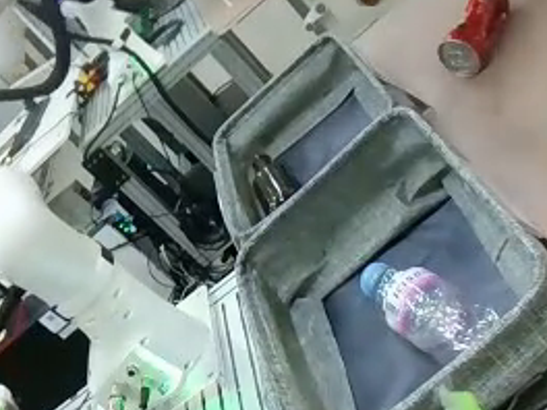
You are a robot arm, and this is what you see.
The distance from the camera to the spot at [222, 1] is 2.34 m.
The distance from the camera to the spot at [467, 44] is 0.81 m.
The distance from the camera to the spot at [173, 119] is 2.50 m.
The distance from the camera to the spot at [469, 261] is 0.63 m.
